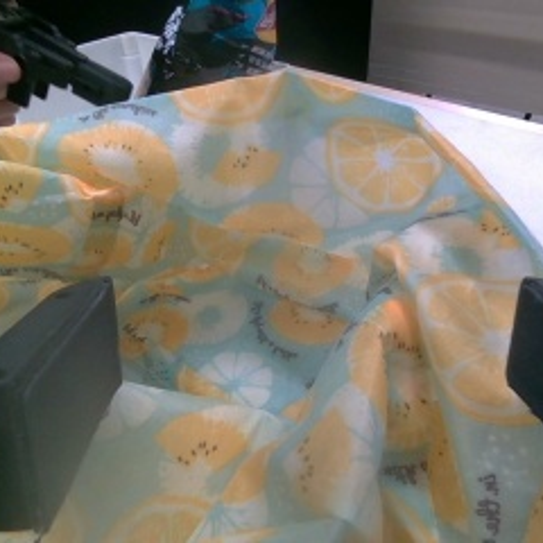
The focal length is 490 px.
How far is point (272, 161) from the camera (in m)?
0.207
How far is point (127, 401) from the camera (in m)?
0.161
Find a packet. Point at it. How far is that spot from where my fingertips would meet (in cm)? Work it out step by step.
Where the fingertips would meet: pixel (307, 299), depth ≈ 11.2 cm
Packet: pixel (218, 39), depth ≈ 43.9 cm
Forward = object depth - fingertip depth = 43.9 - 11.2 = 32.7 cm
Right of the fingertips ≈ -5.4 cm
Down from the fingertips ≈ -21.4 cm
Total distance = sqrt(forward^2 + right^2 + down^2) = sqrt(32.7^2 + (-5.4)^2 + (-21.4)^2) = 39.5 cm
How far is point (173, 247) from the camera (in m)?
0.218
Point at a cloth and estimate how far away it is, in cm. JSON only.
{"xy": [313, 252], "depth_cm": 21.0}
